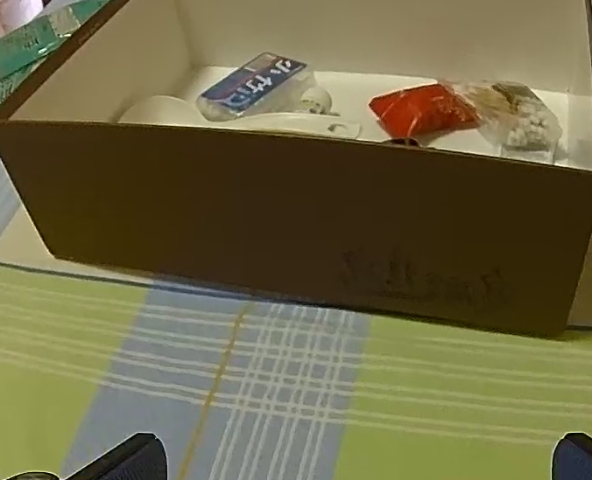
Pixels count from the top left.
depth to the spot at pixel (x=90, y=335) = 389 millimetres
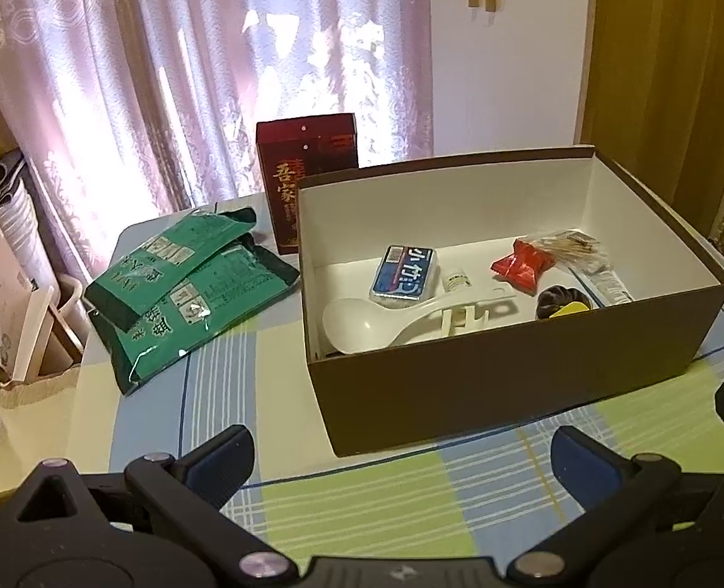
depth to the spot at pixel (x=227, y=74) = 1292 millimetres
